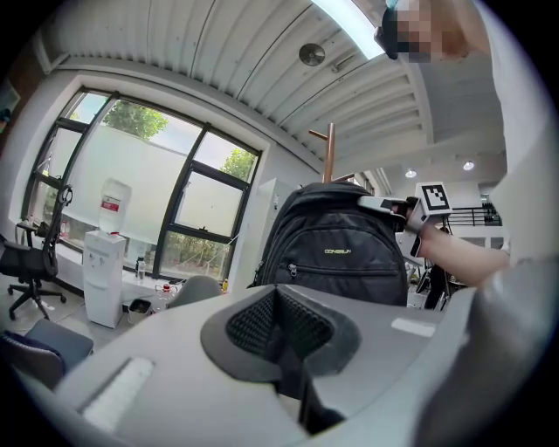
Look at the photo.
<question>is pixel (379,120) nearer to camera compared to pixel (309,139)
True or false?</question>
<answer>True.</answer>
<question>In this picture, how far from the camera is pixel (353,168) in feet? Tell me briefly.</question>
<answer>Roughly 7.0 feet.</answer>
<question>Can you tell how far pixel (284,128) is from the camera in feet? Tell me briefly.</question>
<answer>Around 6.4 feet.</answer>
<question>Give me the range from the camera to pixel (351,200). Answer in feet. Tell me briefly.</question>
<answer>It's roughly 0.9 feet from the lens.</answer>
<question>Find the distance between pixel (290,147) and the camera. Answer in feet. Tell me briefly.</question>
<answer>Pixel (290,147) sits about 6.9 feet away.</answer>
